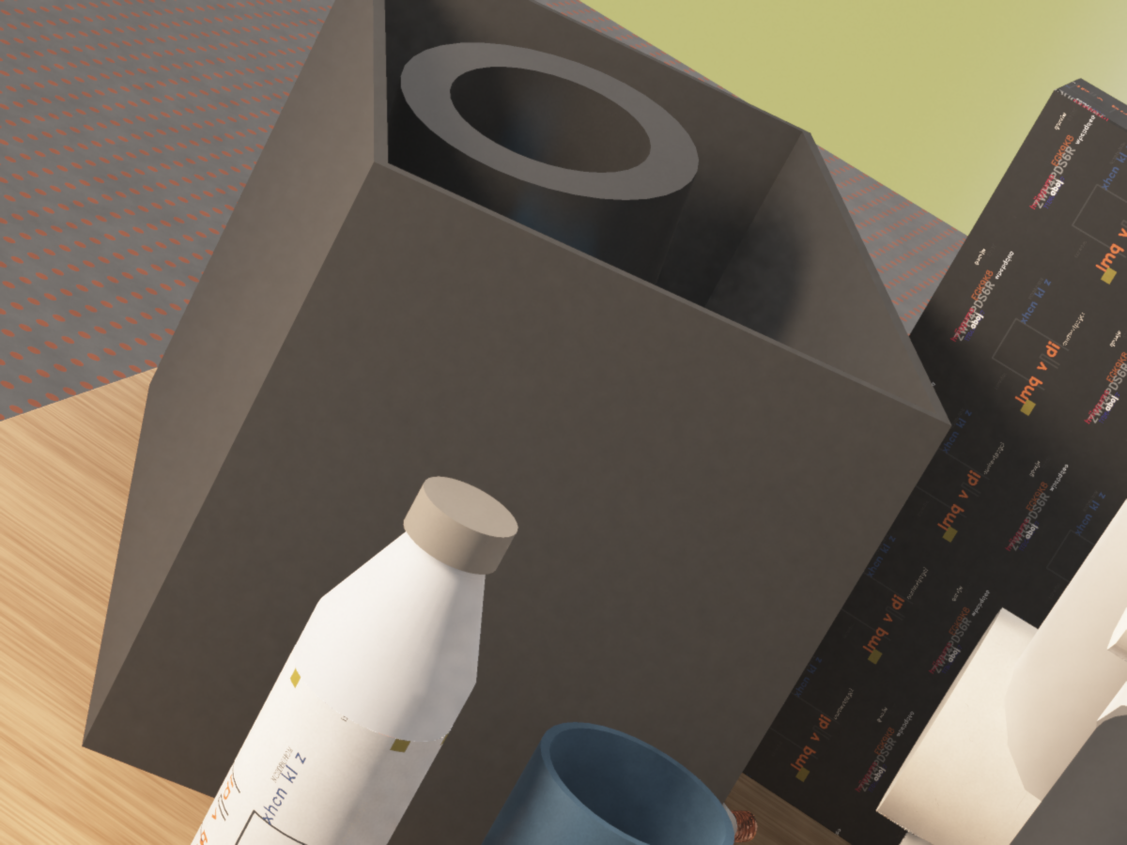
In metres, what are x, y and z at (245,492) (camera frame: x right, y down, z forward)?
(-0.099, 0.022, 0.852)

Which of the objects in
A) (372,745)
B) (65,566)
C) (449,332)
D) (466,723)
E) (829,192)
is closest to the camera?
(372,745)

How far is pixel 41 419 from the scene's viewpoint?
1.080 meters

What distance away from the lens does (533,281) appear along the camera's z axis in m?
0.830

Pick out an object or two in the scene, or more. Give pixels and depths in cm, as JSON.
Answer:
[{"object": "bottle", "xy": [369, 684], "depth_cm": 77.4}]

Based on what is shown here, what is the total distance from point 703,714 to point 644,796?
4.4 centimetres

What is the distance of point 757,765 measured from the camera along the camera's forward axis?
1100mm

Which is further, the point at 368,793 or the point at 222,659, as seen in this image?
the point at 222,659

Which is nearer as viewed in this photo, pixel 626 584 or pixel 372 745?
pixel 372 745

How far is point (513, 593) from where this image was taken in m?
0.872

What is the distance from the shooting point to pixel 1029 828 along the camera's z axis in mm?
676

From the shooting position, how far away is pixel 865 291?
0.972 m

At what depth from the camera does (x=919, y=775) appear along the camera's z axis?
0.891 m

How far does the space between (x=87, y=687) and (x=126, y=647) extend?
44mm

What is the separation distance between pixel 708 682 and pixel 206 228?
259.5cm

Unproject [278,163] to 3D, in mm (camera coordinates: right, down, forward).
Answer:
(-109, -99, 1045)

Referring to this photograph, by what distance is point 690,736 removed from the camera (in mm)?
898

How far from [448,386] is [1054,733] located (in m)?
0.219
